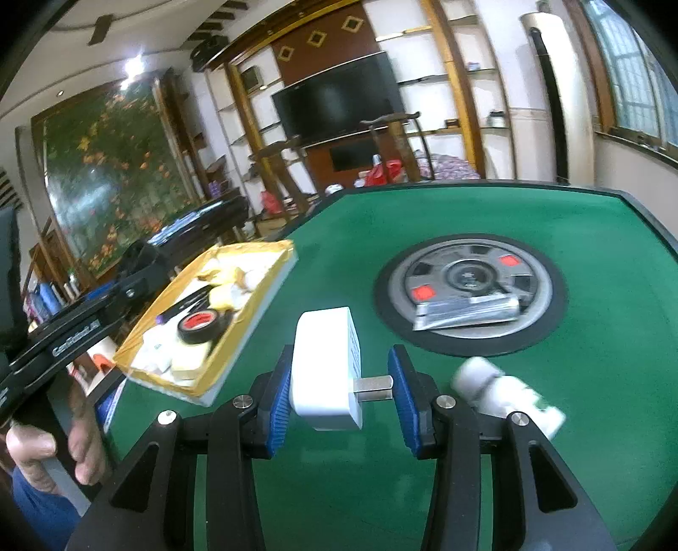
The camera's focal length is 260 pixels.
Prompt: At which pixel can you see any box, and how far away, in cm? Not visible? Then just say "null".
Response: <254, 248>, 42.1 centimetres

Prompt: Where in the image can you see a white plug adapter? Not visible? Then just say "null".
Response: <323, 364>

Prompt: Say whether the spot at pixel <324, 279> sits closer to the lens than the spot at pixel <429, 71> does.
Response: Yes

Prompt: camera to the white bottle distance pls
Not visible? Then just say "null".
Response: Roughly 12.3 centimetres.

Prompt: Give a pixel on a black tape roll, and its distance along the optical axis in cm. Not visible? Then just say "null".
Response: <199, 326>, 26.5 centimetres

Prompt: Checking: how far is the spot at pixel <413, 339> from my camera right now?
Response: It's roughly 22.1 centimetres from the lens.

